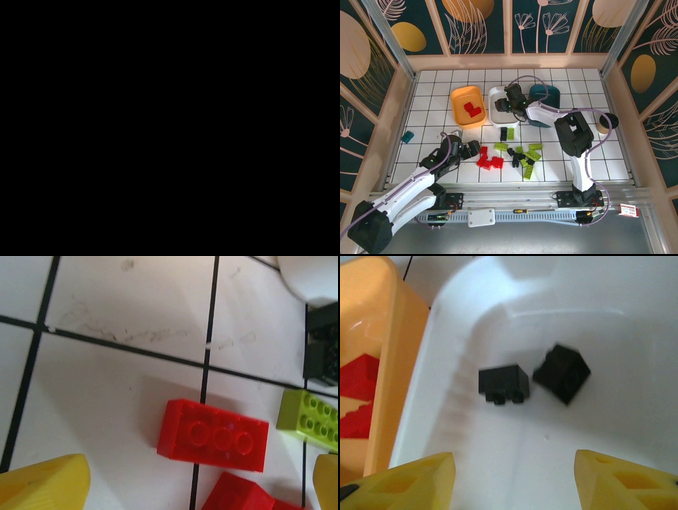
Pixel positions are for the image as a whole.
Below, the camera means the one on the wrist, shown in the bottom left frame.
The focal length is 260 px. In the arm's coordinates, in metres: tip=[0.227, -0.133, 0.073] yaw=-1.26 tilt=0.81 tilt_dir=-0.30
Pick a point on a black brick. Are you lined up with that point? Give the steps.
Black brick: pixel (329, 337)
Spot straight below the gripper: (141, 448)
Offset right in the picture ≈ 0.154 m
Offset up in the picture ≈ 0.085 m
Picture right, in the arm's axes = (cos(yaw), sin(yaw)) = (cos(-1.26), sin(-1.26)) = (0.306, -0.952)
Picture up, in the arm's axes = (-sin(yaw), cos(yaw)) = (0.952, 0.306)
Move = offset right × picture right + offset up × picture up = 0.154 × (0.306, -0.952) + 0.085 × (0.952, 0.306) = (0.128, -0.121) m
Goal = tip + move = (0.227, -0.133) + (0.128, -0.121) = (0.355, -0.254) m
Distance to move = √(0.128² + (-0.121)²) = 0.176 m
Lined up (within 0.02 m)? 0.176 ≥ 0.02, so no
